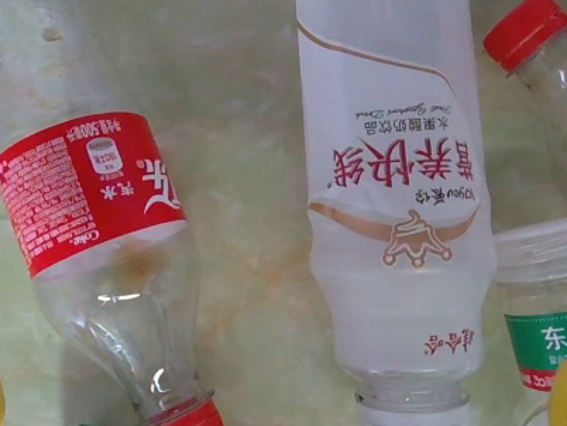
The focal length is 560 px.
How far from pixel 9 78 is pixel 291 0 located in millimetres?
129

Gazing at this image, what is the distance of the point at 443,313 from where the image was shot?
0.597ft

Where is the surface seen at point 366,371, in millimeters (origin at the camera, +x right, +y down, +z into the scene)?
(28, 53, 190)

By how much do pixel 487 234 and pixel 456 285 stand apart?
0.91 inches

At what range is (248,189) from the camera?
0.25 metres

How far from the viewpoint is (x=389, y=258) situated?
18.0 cm

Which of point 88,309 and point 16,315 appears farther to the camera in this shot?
point 16,315

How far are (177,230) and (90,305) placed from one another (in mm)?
40

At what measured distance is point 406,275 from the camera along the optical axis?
180 mm

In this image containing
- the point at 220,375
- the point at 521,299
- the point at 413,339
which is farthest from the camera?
the point at 220,375

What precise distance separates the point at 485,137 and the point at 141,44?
6.45 inches

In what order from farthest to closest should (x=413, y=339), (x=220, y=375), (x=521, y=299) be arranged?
(x=220, y=375), (x=521, y=299), (x=413, y=339)

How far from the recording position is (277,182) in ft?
0.81

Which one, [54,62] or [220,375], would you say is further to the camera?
[220,375]

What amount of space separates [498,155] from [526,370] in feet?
0.30

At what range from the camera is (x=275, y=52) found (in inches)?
9.96

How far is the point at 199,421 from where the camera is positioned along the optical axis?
20.1cm

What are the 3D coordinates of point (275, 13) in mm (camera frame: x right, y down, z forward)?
(-4, -94, 254)

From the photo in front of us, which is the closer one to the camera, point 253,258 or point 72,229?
point 72,229

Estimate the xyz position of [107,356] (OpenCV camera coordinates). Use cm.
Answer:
(-6.2, 5.0, 19.5)

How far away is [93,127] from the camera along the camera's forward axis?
19.4 cm

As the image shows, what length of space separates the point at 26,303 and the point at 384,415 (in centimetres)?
16.0

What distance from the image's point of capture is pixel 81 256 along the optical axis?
7.40 inches
